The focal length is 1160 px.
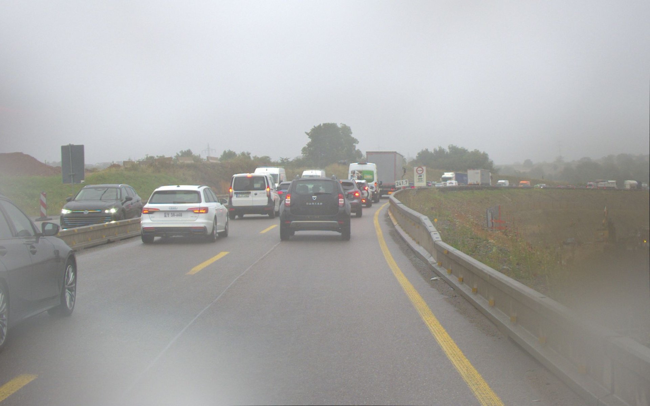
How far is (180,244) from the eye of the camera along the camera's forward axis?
27.2 m

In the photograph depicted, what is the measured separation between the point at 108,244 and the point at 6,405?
1955 cm

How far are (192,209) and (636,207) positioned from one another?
1997 centimetres

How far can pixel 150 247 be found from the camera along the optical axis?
2709 cm

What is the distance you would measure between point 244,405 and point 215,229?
19.4 m

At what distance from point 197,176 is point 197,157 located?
455mm

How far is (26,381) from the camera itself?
889cm

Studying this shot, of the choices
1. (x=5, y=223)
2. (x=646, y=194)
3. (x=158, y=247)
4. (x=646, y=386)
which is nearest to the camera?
(x=646, y=386)

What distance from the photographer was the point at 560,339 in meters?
9.30

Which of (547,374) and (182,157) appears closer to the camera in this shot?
(547,374)

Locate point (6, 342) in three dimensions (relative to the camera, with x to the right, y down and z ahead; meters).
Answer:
(-2.39, 1.08, 8.77)

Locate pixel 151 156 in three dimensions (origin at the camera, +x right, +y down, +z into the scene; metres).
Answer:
(-4.01, -0.98, 27.19)

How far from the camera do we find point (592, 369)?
26.1ft

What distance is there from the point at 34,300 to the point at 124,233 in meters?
21.2

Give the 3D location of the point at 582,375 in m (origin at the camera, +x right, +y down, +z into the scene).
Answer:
(1.76, 1.19, 7.86)

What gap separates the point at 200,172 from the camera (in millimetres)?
27276

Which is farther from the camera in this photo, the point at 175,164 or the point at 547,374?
the point at 175,164

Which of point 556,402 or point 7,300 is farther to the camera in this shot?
point 7,300

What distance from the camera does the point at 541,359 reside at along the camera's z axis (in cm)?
950

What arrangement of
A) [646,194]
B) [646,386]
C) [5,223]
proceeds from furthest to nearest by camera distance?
[5,223], [646,194], [646,386]

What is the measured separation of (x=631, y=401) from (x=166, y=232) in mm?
20900

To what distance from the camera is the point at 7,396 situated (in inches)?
329

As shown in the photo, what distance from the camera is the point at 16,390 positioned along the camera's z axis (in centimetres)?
862
